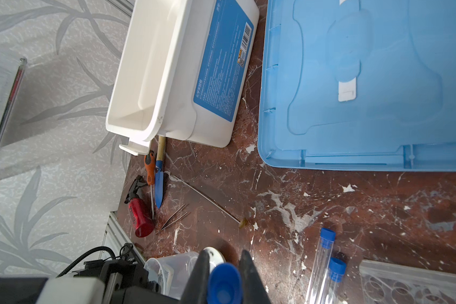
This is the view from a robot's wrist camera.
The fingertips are 19.5 cm off the table.
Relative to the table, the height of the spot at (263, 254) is 0.0 cm.
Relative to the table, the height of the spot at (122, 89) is 15.8 cm.
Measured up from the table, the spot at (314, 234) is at 0.0 cm.
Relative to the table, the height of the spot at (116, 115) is 15.8 cm.
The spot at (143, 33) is 14.7 cm above the table.
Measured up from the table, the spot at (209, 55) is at 10.8 cm.
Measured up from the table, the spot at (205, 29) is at 12.7 cm.
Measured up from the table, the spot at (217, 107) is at 6.5 cm.
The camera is 27.1 cm above the table.
